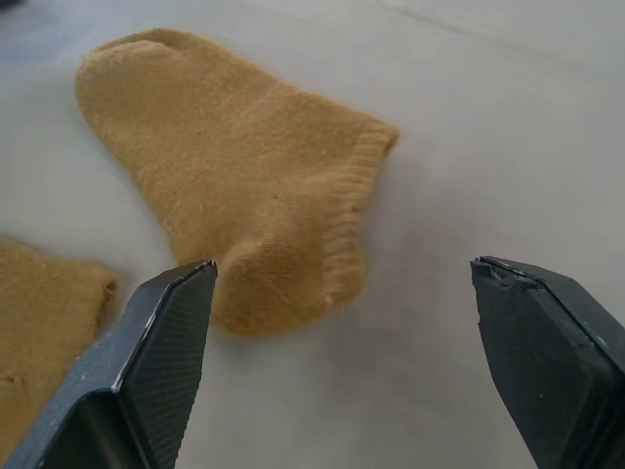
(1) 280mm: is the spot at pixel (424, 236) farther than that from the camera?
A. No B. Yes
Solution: A
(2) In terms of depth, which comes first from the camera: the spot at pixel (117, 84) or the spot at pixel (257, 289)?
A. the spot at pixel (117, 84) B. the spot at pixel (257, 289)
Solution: B
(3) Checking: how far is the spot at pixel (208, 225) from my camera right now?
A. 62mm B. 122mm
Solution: B
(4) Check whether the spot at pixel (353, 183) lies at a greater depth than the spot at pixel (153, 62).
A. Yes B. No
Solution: B
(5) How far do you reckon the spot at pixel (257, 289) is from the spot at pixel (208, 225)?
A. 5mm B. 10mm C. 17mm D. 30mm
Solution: D
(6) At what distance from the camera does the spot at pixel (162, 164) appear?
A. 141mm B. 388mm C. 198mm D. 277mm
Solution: A
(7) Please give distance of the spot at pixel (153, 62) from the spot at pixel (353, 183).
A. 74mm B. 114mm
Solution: B
